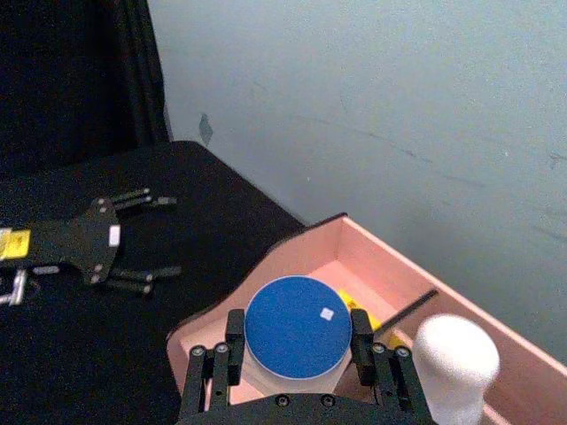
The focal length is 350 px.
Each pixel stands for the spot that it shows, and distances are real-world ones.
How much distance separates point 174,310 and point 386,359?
32.7cm

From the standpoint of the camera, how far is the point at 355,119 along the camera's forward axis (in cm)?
40.3

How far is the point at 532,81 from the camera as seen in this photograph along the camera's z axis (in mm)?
253

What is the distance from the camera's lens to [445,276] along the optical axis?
1.237 feet

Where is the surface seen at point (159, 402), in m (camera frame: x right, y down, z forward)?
(-0.112, 0.176, 0.321)

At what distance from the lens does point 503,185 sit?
0.295 meters

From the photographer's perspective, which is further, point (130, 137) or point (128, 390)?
point (130, 137)

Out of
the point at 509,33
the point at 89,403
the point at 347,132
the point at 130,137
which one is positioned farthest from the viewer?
the point at 130,137

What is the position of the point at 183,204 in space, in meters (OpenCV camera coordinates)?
(-0.166, -0.015, 0.596)

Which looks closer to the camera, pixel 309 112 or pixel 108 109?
pixel 309 112

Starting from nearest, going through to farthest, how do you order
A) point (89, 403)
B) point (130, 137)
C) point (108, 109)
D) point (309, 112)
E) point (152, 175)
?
point (89, 403), point (309, 112), point (152, 175), point (108, 109), point (130, 137)

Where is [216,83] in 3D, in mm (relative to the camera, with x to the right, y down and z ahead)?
(-119, -239, 643)

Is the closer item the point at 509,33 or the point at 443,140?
the point at 509,33

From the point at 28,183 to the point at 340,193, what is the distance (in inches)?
22.40

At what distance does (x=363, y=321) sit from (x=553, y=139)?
22.0cm

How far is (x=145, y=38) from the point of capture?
0.796 meters

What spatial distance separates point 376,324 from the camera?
0.973 ft

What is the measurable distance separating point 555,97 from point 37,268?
1.378 feet

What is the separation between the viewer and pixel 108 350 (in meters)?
0.364

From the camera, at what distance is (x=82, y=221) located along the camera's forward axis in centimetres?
31.1

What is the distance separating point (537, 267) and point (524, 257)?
13 millimetres

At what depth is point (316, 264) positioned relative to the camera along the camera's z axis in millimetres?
347

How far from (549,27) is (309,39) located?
0.250 meters
